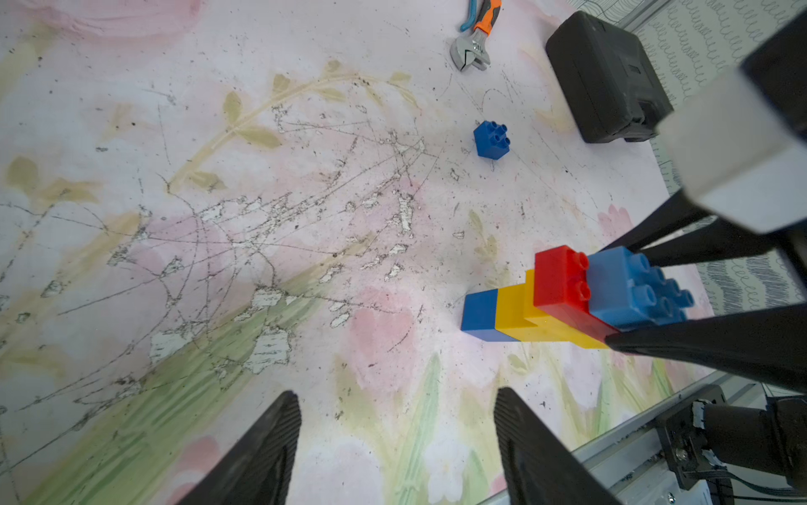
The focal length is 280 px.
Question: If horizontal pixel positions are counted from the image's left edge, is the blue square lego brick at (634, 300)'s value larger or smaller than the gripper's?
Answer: Larger.

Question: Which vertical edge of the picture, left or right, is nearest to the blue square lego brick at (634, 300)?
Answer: Right.

